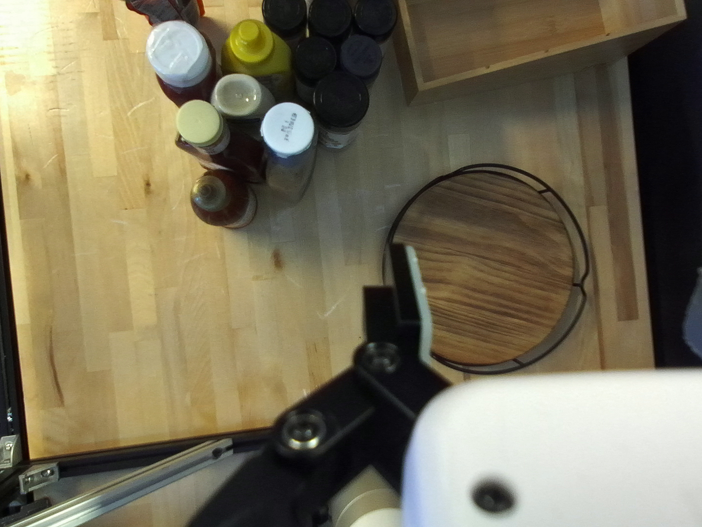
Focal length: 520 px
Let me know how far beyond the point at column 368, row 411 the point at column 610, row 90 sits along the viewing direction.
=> It's 0.544 m deeper.
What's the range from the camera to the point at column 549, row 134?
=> That's 0.639 m.
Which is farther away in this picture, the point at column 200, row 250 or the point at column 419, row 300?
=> It's the point at column 200, row 250.
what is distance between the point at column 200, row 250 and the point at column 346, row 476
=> Close to 0.537 m.
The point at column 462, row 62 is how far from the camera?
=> I'd estimate 0.619 m.
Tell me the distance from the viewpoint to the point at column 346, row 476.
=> It's 0.103 m away.
